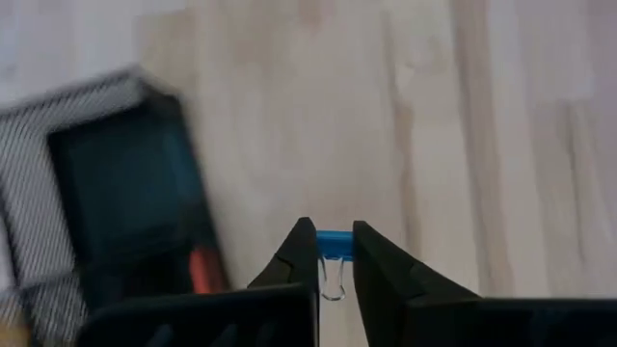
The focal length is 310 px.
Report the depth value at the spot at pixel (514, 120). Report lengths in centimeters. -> 21.6 cm
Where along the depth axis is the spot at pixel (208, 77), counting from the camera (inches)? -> 9.0 in
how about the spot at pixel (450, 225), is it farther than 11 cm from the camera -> Yes
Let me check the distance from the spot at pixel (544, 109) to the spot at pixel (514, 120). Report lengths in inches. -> 0.9 in
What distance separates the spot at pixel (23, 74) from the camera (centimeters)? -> 23.8 cm
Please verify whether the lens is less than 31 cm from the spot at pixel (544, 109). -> Yes
